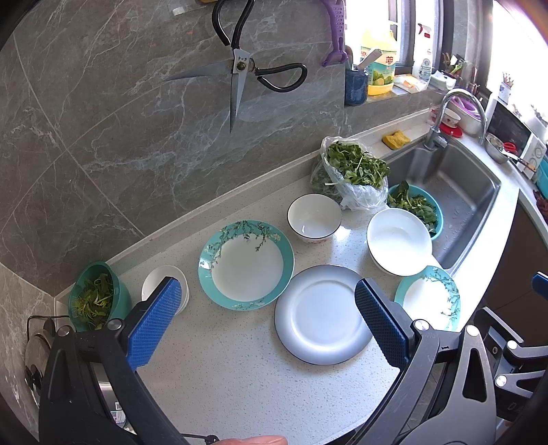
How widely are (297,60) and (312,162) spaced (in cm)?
34.9

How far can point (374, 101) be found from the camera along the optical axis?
0.608m

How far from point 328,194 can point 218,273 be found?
0.385 metres

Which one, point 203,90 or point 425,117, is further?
point 425,117

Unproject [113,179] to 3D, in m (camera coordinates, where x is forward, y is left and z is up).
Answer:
(0.419, 0.380, 0.119)

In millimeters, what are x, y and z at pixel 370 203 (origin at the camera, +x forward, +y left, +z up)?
(559, -298, 67)

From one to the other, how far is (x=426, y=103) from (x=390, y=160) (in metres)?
0.482

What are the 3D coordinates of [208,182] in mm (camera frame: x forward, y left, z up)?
(577, 167, 125)

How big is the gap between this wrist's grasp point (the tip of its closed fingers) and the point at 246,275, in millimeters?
419

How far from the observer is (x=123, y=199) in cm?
47.2

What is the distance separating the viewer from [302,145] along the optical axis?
2.063 feet

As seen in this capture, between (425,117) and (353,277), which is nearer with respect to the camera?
(353,277)

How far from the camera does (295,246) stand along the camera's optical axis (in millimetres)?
572

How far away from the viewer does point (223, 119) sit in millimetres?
457

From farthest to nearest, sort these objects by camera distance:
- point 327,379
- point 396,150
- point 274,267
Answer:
1. point 396,150
2. point 274,267
3. point 327,379

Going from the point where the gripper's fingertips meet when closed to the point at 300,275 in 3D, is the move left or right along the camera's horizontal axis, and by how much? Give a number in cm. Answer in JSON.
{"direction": "right", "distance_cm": 8.2}

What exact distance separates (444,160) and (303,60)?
1.061 m

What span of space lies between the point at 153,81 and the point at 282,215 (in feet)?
1.658

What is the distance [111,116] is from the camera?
1.003 ft

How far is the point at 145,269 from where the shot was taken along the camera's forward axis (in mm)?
608

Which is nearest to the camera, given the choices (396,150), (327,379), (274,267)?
(327,379)

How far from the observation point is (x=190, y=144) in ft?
1.537

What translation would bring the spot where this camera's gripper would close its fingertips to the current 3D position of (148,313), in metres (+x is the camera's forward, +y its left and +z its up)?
(-0.052, 0.053, -0.004)

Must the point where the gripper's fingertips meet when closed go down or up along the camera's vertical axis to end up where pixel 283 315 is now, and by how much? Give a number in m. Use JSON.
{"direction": "down", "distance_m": 0.171}

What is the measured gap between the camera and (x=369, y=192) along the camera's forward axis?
1.815 ft

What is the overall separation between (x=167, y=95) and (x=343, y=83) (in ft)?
1.587

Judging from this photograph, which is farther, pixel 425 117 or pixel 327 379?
pixel 425 117
